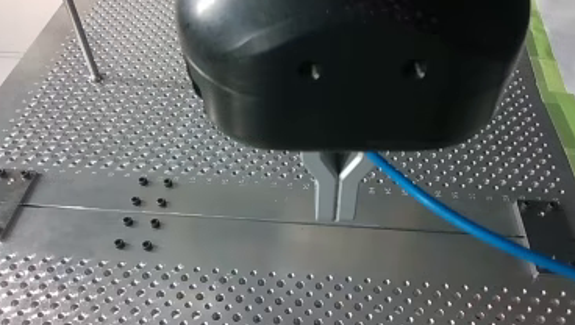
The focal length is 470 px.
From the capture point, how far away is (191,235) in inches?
20.79

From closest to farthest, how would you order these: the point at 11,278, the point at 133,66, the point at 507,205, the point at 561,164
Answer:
the point at 11,278 → the point at 507,205 → the point at 561,164 → the point at 133,66

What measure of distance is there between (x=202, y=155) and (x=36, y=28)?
1.503 m

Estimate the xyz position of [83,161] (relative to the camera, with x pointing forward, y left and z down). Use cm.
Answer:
(60.4, 25.5, -0.1)

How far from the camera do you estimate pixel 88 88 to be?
0.703m

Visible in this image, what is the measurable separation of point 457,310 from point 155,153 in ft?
1.320

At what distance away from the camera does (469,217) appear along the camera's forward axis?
54.3cm

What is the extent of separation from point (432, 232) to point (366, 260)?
3.45 inches

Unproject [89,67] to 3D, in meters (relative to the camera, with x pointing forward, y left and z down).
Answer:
(0.702, 0.284, -0.135)

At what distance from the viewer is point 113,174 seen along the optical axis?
1.936ft

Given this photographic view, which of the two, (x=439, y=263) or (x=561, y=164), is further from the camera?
(x=561, y=164)

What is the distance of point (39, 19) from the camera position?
69.24 inches

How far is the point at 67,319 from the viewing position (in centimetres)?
46.1

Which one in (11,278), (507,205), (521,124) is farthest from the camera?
(521,124)

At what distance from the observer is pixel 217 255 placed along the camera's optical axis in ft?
1.673

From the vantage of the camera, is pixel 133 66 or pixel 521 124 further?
pixel 133 66

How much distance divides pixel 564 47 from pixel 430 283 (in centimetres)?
53.4

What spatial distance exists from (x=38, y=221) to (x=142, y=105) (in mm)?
215

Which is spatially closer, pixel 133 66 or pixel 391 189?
pixel 391 189

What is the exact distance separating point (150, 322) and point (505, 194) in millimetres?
427

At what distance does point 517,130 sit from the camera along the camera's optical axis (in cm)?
64.3

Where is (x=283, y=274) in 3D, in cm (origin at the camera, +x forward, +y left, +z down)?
(49.4, 0.4, 11.7)

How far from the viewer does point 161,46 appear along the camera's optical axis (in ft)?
2.555
